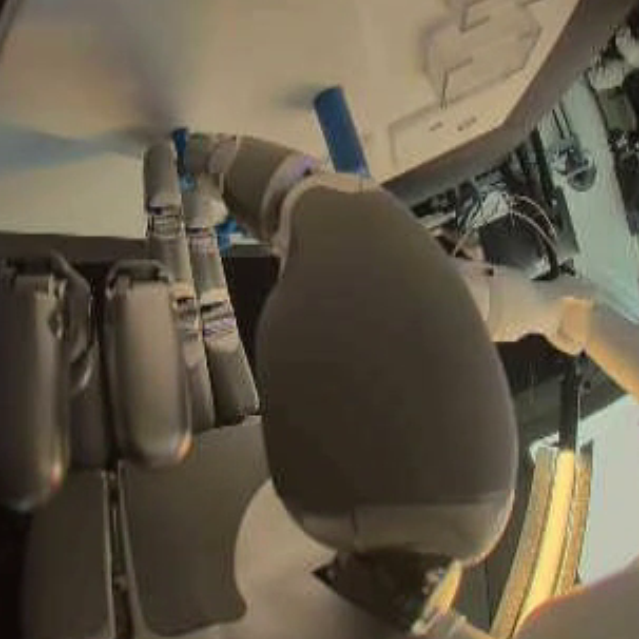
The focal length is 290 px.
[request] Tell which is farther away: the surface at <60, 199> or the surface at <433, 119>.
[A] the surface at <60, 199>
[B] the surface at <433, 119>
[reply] B
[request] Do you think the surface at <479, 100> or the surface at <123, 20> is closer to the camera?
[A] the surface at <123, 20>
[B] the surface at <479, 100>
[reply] A
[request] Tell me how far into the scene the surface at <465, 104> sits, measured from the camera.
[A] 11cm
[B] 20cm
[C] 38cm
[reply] B
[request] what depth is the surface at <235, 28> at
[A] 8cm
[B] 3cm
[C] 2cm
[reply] A
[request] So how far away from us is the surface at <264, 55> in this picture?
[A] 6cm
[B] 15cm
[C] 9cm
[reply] C
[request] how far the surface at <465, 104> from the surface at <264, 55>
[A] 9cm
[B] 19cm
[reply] B
